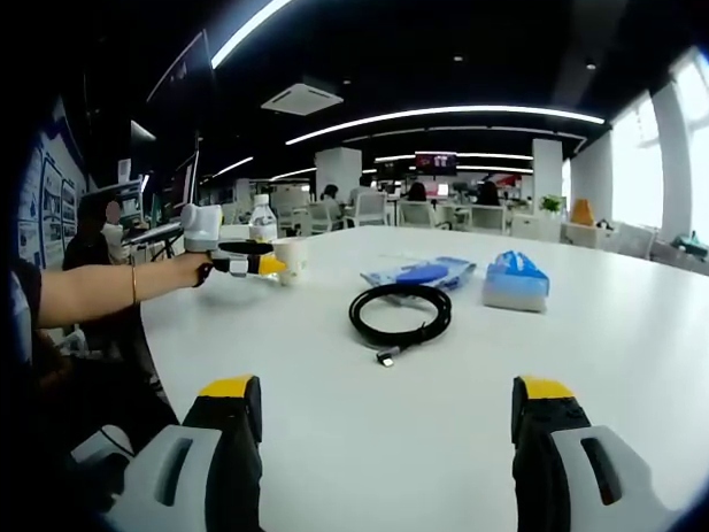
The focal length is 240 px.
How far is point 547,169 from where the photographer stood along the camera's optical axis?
313.5cm

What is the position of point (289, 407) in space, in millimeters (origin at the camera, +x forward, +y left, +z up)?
(176, 58, -118)

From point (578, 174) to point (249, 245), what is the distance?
5316 mm

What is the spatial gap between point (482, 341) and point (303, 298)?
28.9cm

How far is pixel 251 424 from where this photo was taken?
0.246 feet

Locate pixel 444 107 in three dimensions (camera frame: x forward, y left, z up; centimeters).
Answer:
(316.1, -137.8, 261.6)

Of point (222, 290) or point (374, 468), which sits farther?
point (222, 290)

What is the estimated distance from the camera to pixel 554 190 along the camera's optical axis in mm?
3162

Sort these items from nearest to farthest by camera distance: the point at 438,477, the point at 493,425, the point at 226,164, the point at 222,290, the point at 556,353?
the point at 438,477 < the point at 493,425 < the point at 556,353 < the point at 222,290 < the point at 226,164

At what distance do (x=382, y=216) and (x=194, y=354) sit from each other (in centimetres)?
245.9

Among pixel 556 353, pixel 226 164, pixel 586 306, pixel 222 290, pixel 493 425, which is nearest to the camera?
pixel 493 425

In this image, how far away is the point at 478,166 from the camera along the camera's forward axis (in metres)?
4.443

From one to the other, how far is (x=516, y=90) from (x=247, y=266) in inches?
163.38

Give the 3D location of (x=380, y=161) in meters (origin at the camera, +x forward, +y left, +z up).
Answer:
(4.812, -0.521, 2.222)

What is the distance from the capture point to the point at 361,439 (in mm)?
143

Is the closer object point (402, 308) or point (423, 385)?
point (423, 385)

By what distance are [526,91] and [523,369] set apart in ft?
13.660

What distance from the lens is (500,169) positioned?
13.957ft

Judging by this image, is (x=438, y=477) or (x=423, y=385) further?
(x=423, y=385)

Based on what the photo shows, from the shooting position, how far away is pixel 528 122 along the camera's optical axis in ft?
9.948

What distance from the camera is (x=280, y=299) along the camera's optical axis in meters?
0.410

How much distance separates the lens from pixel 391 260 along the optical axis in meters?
0.628

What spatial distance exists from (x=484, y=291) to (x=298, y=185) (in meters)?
5.198
